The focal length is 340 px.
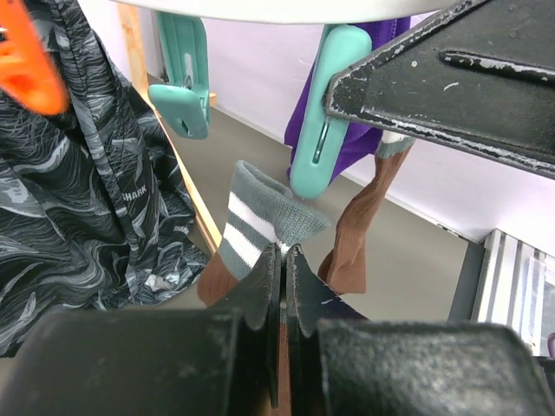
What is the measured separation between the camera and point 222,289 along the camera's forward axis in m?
0.17

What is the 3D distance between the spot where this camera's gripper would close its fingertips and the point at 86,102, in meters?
0.18

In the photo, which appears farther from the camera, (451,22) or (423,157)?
(423,157)

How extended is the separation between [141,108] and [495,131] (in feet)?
1.25

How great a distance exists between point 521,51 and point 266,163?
1.747ft

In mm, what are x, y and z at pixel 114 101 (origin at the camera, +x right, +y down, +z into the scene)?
(-122, -78, 245)

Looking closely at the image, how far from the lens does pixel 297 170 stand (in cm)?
11.9

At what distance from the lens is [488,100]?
0.312 ft

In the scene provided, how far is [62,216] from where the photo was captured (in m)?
0.26

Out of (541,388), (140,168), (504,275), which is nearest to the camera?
(541,388)

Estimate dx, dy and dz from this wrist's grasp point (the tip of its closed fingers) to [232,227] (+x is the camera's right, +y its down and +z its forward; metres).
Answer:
(-0.025, -0.010, 0.015)

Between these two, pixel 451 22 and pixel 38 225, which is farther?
pixel 38 225

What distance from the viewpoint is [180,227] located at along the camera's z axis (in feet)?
1.54

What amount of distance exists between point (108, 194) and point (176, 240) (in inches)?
6.81

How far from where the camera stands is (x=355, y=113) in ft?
0.35

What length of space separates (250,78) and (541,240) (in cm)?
58.9

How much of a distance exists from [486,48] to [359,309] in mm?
430

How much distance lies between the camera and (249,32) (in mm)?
578

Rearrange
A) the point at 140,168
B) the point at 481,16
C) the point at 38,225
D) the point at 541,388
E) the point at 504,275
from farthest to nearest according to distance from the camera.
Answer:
the point at 504,275 > the point at 140,168 > the point at 38,225 > the point at 481,16 > the point at 541,388

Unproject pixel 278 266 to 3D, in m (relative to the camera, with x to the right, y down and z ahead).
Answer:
(-0.001, 0.020, 0.116)

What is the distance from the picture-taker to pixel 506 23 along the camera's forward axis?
0.09 metres

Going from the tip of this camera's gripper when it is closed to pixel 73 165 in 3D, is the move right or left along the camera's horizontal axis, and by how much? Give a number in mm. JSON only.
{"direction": "left", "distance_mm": 151}

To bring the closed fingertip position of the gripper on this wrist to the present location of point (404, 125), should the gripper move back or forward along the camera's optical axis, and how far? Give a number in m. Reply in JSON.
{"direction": "back", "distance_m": 0.045}

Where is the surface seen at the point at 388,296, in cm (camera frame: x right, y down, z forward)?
(15.5, 12.9, 49.3)

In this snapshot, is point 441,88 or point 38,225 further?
point 38,225

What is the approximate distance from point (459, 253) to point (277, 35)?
0.47m

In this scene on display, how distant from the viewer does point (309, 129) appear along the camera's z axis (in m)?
0.11
